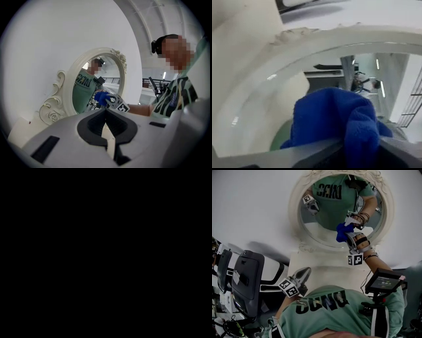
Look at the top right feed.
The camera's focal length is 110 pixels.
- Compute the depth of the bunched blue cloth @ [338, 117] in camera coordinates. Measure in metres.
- ~0.110 m.
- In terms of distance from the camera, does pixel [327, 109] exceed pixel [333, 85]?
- Nope.
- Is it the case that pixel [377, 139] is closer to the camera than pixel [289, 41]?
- Yep.
